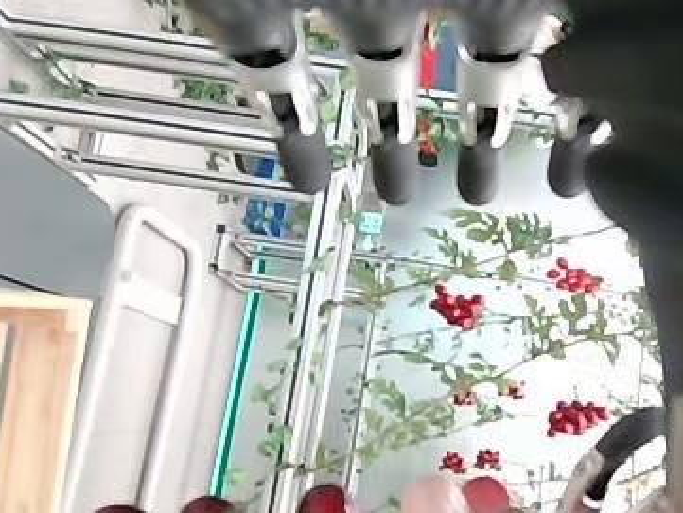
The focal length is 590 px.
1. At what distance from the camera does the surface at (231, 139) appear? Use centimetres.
About 105.0 cm.
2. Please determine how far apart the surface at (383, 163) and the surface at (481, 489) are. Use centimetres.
About 10.3 cm.
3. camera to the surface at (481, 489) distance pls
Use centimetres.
About 13.1 cm.
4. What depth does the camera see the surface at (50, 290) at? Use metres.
About 0.700 m.
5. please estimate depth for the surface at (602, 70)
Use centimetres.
About 6.1 cm.
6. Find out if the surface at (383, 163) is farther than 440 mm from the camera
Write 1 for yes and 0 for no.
0
